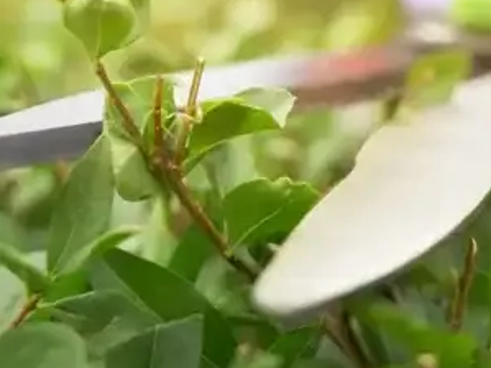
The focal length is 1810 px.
Can you tell how far the thin twig @ column 171, row 173 is from the camera, in cm? Number only. 55.1
depth of the metal blade @ column 87, row 109
(in cm) Number only. 59.5
depth from camera for the surface at column 153, row 288
(in cm) Number only. 55.8
